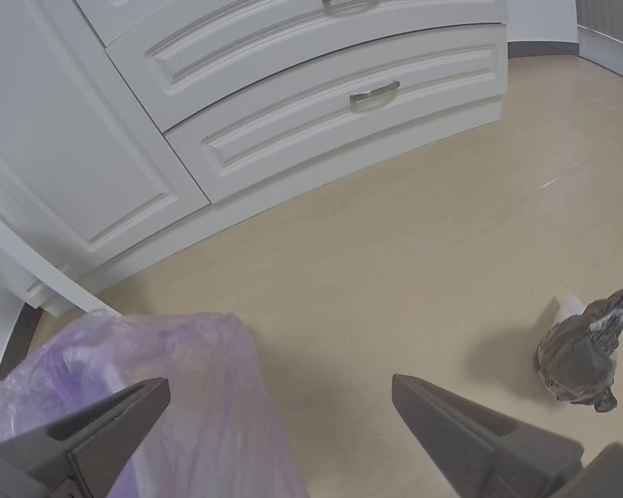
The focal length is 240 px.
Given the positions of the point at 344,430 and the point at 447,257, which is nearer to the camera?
the point at 344,430

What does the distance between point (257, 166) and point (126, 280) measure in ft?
1.652

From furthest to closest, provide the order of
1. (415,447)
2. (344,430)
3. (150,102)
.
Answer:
1. (150,102)
2. (344,430)
3. (415,447)

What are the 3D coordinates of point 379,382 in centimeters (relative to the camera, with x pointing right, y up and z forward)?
(8.8, -16.2, 27.3)

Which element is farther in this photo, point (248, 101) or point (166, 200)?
point (166, 200)

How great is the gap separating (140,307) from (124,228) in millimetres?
195

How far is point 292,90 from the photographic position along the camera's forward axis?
0.390 m

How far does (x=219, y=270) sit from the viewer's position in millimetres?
481

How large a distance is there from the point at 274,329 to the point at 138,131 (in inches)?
16.72

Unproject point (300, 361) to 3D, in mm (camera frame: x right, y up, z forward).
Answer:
(-12, -156, 317)

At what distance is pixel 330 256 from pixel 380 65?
372 mm

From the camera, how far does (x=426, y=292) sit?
332 mm

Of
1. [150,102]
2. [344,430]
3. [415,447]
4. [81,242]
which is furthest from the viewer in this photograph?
[81,242]

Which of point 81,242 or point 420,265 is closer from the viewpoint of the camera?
point 420,265

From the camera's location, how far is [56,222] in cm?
37.9

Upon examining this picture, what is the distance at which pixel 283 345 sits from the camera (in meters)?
0.339

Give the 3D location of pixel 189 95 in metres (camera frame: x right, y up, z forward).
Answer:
(-0.198, 0.264, 0.337)

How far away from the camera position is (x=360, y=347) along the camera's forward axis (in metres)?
0.309

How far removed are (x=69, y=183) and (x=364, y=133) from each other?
0.634 meters

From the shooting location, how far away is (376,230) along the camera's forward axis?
433mm

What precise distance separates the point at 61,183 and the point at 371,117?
66.4cm

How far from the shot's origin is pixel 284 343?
342mm

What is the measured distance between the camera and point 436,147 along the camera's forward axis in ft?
1.772
